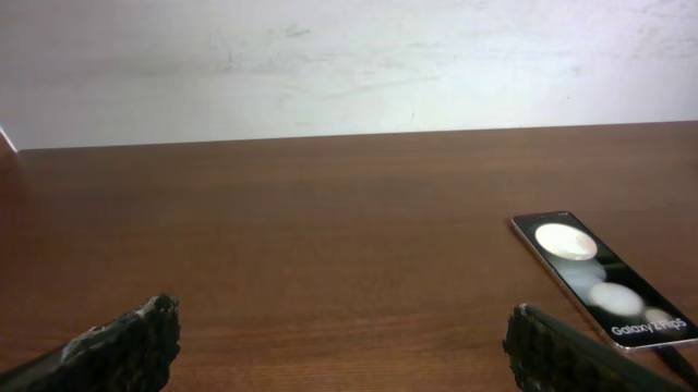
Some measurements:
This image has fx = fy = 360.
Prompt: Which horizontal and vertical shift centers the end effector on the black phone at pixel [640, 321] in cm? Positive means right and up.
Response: 23.1, -13.9

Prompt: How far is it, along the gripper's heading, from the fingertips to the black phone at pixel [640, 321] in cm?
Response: 13.6

